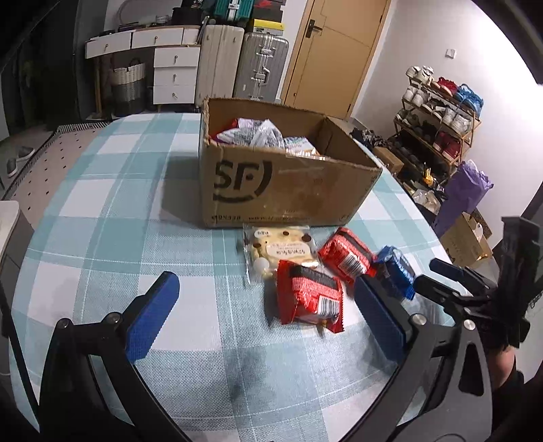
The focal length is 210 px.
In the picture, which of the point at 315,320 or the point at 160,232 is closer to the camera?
the point at 315,320

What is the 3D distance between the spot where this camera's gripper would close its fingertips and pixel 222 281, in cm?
8.2

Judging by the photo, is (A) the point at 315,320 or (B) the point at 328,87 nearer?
(A) the point at 315,320

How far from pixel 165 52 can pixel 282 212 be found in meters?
1.597

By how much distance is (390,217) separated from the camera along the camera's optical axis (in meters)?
0.329

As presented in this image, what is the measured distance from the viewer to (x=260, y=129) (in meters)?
0.228

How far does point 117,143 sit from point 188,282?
0.320m

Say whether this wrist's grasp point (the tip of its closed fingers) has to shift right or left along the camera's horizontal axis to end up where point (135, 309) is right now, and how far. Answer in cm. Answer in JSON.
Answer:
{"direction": "left", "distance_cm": 5.3}

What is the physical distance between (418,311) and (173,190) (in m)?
0.376

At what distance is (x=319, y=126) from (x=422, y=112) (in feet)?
5.441

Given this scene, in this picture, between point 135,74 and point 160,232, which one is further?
point 135,74

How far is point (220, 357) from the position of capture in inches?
5.60

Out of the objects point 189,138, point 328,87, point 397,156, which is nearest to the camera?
point 189,138

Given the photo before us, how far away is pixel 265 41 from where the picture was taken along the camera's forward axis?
1146 millimetres

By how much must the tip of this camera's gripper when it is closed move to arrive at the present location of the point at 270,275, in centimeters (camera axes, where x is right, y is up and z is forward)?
(0.6, -2.4, 6.5)

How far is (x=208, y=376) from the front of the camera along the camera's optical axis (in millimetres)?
127

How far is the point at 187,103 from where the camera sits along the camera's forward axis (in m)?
1.421

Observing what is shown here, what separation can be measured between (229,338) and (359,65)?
8.803 ft

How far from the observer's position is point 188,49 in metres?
1.081

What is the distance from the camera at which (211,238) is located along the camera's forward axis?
22.6 centimetres

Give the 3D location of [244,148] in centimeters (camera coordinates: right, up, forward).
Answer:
(-1.7, 5.3, 16.6)

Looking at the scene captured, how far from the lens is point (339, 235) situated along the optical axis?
232 millimetres

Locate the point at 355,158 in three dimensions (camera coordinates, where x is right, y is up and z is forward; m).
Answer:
(0.119, 0.073, 0.253)

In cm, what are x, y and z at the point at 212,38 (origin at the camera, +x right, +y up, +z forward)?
(-37.1, 124.1, 105.8)

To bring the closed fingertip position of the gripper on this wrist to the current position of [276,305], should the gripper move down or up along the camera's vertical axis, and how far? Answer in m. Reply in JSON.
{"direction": "down", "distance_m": 0.053}

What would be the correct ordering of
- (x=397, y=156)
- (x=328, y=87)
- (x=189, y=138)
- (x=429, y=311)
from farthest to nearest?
(x=328, y=87) > (x=397, y=156) > (x=189, y=138) > (x=429, y=311)

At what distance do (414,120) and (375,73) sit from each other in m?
1.058
